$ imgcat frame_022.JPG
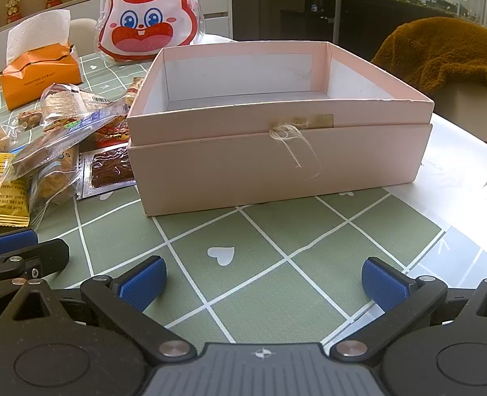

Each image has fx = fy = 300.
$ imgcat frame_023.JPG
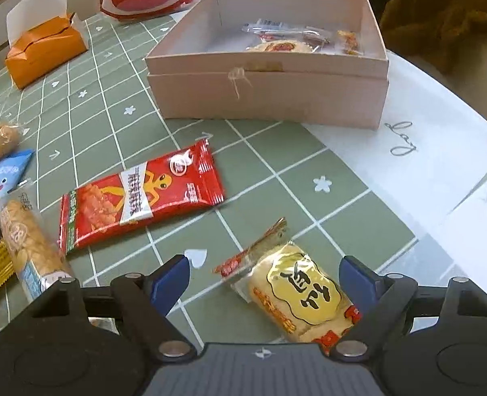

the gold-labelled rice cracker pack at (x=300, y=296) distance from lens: 5.7 inches
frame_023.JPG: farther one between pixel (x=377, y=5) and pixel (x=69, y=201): pixel (x=377, y=5)
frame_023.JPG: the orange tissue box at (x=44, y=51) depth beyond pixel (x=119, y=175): 6.5 inches
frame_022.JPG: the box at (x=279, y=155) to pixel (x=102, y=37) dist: 20.5 inches
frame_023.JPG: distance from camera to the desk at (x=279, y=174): 8.5 inches
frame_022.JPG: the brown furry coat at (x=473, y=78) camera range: 16.6 inches
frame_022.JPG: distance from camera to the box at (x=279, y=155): 6.8 inches
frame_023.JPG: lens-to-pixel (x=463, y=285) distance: 2.9 inches
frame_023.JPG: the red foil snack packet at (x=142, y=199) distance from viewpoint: 8.3 inches
